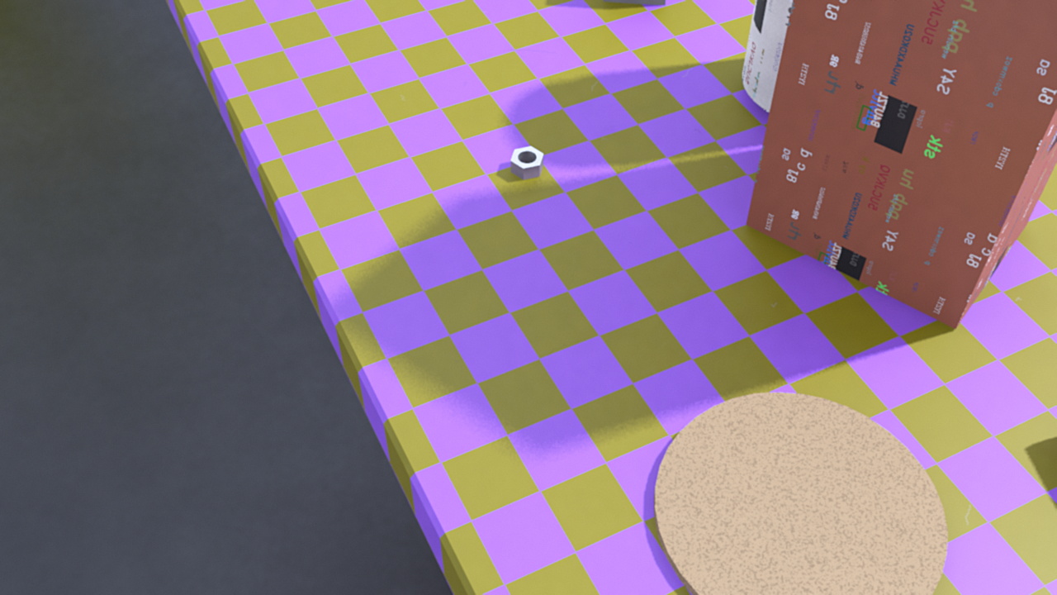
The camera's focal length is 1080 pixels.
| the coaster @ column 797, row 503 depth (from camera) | 36 cm. |
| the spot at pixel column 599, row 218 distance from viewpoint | 45 cm. |
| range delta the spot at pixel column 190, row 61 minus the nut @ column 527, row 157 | 124 cm. |
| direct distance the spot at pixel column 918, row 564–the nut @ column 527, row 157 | 23 cm. |
